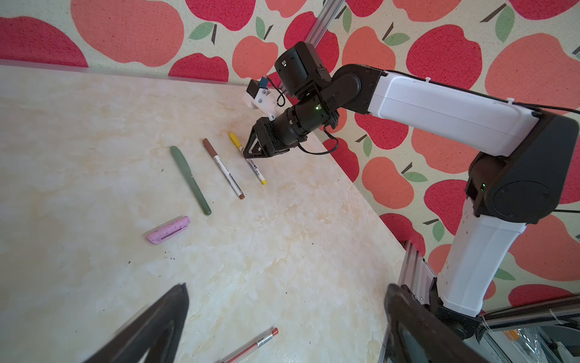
Prompt: Suppose the pink pen at pixel x=269, y=335 and the dark green pen at pixel x=176, y=153 switched positions. On which side of the dark green pen at pixel x=176, y=153 would the pink pen at pixel x=269, y=335 then be, left or right? Return JSON.
Response: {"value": "left"}

Prompt: Is this statement false or true: the dark green pen at pixel x=176, y=153 is not to the right of the pink pen at pixel x=269, y=335? Return JSON.
Response: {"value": "true"}

Prompt: Treating the picture as a map oriented with north at the top, which is further south: the pink pen at pixel x=269, y=335 or the dark green pen at pixel x=176, y=153? Return JSON.
Response: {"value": "the pink pen"}

Prompt: If someone crossed the brown pen at pixel x=210, y=149 over to the gripper's opposite side, would it move right or left as seen by the camera? Return JSON.
Response: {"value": "right"}

Prompt: If the photo were flipped upside down, which of the dark green pen at pixel x=176, y=153 or the pink pen at pixel x=269, y=335 would end up nearer the bottom edge? Return JSON.
Response: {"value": "the dark green pen"}

